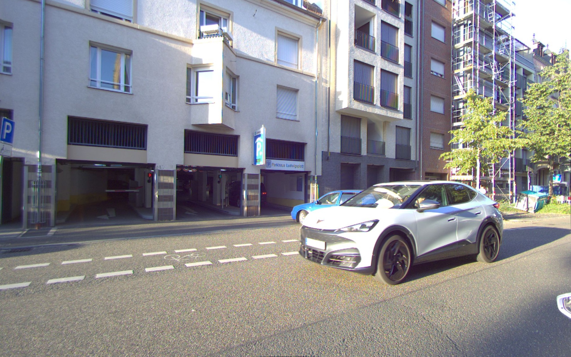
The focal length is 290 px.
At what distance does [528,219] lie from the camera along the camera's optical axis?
13734mm

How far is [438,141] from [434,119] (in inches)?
70.5

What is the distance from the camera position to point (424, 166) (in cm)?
2231

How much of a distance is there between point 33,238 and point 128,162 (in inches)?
173

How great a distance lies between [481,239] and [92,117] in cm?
1265

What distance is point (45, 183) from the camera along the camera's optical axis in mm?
10024

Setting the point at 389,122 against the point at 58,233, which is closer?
the point at 58,233

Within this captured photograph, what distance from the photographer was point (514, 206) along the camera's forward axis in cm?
2111

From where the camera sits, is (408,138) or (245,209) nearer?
(245,209)

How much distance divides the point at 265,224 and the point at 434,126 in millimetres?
18023

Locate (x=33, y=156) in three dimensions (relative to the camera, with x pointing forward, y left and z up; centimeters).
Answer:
(984, 854, 77)

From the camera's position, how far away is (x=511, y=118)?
85.4ft

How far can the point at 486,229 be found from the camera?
5.90 m

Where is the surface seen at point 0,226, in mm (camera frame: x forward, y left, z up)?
(9581, 9396, -1436)

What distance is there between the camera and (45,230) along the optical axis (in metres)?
9.27

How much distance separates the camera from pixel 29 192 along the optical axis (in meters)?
9.77

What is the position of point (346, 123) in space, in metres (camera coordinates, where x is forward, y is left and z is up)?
(17.93, -3.58, 3.39)

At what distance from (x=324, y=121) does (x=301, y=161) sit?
2.68 m

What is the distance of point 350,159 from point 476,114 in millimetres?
6966

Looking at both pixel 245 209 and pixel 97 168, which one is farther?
pixel 97 168

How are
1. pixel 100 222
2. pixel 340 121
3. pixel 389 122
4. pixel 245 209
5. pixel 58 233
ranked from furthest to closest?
pixel 389 122 > pixel 340 121 > pixel 245 209 > pixel 100 222 > pixel 58 233

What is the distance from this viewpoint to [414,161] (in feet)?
70.3

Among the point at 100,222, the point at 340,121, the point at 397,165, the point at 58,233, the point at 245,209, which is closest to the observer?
the point at 58,233
